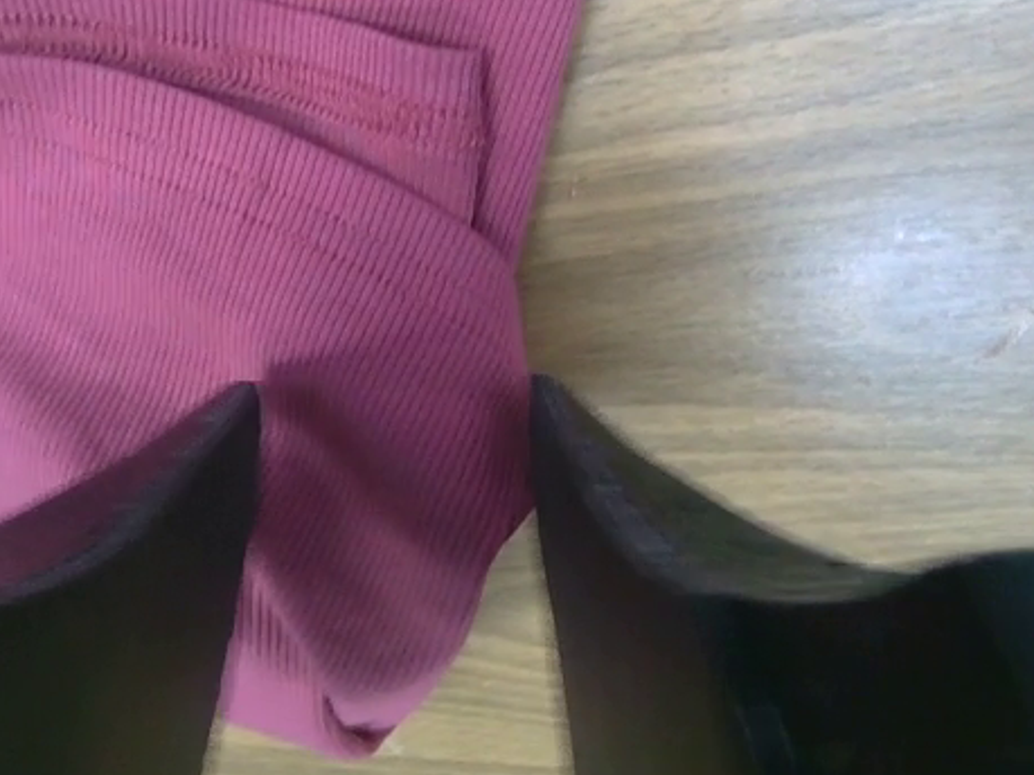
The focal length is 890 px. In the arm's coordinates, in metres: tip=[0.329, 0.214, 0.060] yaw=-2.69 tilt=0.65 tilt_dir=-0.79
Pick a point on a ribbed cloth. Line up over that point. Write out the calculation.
Ribbed cloth: pixel (131, 61)
Going straight down, the gripper lands at: (398, 390)
Error right in the picture ~ -0.049 m
Error up in the picture ~ 0.056 m
Picture right, in the arm's axes = (cos(yaw), sin(yaw)) = (cos(-2.69), sin(-2.69)) = (-0.900, -0.436)
Picture up, in the arm's axes = (-sin(yaw), cos(yaw)) = (0.436, -0.900)
Move = error right * picture right + error up * picture up = -0.049 * (-0.900, -0.436) + 0.056 * (0.436, -0.900) = (0.069, -0.029) m
Goal = tip + move = (0.329, 0.214) + (0.069, -0.029) = (0.398, 0.185) m
Length of the move = sqrt(0.069**2 + (-0.029)**2) = 0.075 m
Lined up before moving (within 0.02 m)? 0.075 >= 0.02, so no
